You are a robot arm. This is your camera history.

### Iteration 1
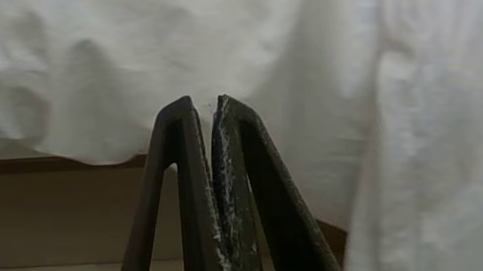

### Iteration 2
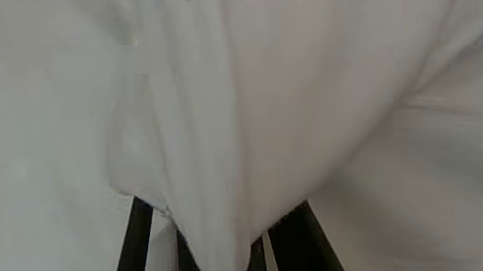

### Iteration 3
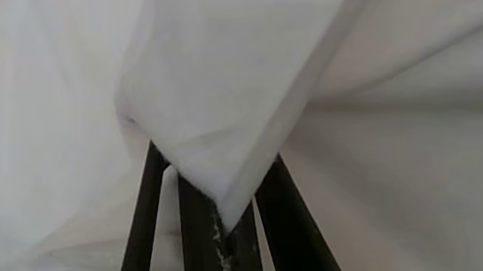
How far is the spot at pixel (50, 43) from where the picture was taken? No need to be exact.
Around 35 centimeters.
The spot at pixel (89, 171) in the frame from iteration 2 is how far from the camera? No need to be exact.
It's roughly 43 centimeters from the lens.
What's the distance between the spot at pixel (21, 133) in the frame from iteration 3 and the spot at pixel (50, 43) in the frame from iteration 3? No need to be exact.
6 centimeters or so.
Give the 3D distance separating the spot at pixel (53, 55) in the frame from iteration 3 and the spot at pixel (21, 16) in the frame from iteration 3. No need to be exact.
About 4 centimeters apart.
